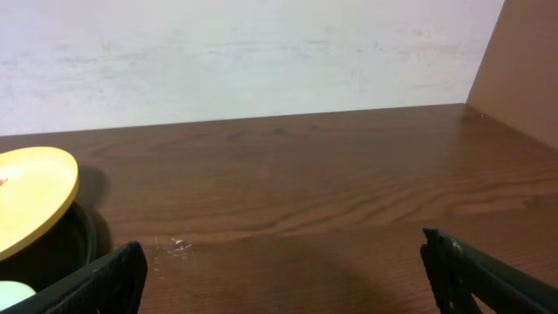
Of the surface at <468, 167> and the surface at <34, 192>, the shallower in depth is the surface at <34, 192>.
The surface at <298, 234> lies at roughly 32 centimeters from the camera.
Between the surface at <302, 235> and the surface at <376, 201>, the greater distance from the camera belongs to the surface at <376, 201>.
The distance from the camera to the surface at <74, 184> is 35 centimeters.
